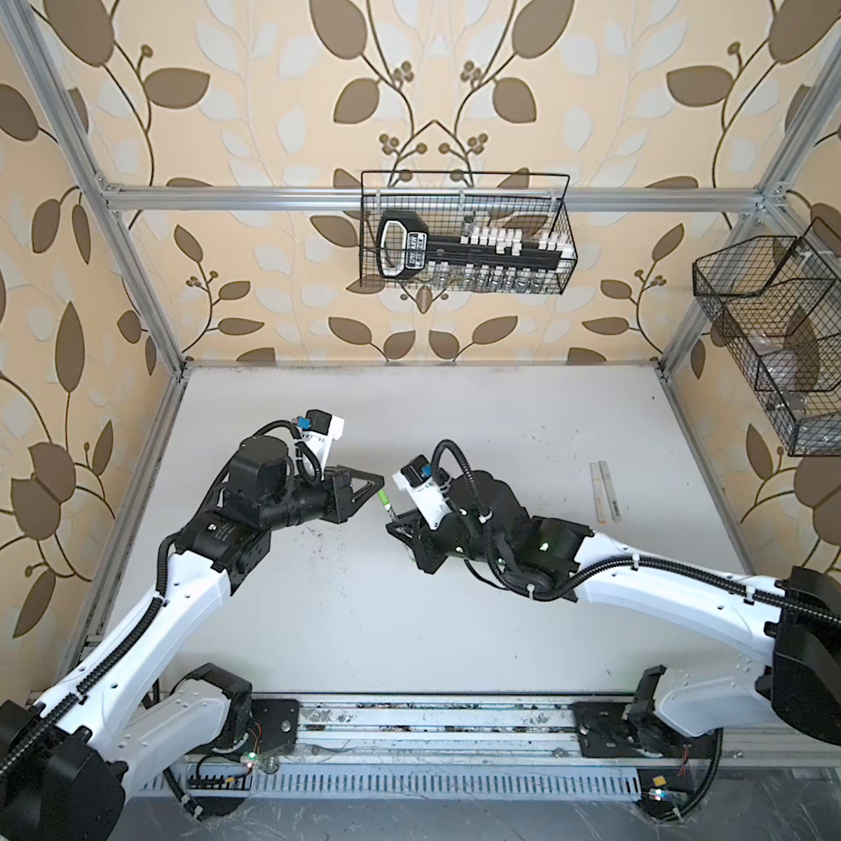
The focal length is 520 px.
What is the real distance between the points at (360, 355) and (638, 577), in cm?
88.5
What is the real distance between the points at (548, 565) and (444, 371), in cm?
73.2
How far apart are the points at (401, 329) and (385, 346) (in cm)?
6.8
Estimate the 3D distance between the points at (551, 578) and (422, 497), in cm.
19.1
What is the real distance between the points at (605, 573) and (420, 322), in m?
0.780
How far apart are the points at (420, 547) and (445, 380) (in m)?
0.643
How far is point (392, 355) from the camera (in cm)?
127.3
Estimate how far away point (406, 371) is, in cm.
124.4
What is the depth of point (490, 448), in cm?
109.3
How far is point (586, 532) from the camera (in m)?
0.570
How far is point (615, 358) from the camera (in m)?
1.261
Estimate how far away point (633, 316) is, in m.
1.171
